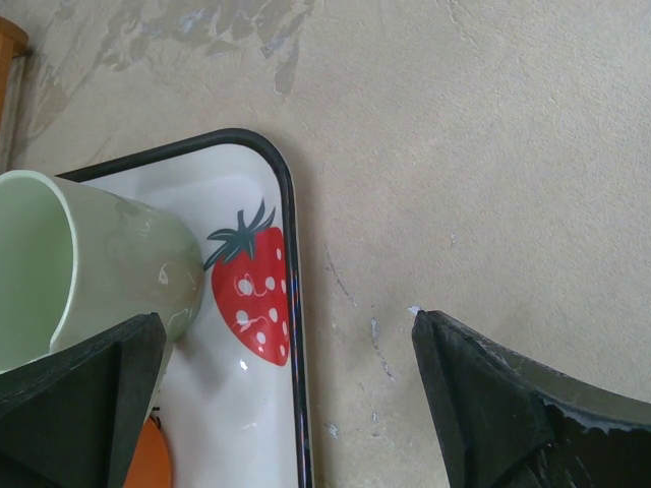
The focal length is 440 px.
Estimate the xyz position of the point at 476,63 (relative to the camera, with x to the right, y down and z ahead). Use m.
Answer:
(0.072, -0.086, 0.210)

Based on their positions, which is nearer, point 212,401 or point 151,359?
point 151,359

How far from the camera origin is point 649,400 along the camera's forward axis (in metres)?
0.17

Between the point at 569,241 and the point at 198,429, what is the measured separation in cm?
20.5

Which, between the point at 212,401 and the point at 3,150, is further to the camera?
the point at 3,150

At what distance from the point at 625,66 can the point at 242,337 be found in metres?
0.22

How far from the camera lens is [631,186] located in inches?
7.08

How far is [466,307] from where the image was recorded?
196mm

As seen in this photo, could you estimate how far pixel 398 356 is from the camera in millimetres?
204

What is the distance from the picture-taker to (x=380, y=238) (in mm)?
215

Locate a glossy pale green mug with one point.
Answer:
[68,269]

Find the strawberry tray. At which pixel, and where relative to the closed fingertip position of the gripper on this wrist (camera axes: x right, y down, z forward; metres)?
[226, 417], offset (-0.040, 0.065, 0.081)

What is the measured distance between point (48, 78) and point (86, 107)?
0.06 m

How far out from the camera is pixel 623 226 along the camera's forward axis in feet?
0.59

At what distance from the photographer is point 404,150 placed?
0.713 ft

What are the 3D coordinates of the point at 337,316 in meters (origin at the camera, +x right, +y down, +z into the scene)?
(0.006, 0.036, 0.218)

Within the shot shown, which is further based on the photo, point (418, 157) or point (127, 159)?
point (127, 159)

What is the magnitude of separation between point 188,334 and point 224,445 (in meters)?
0.06

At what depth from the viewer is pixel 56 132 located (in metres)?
0.32
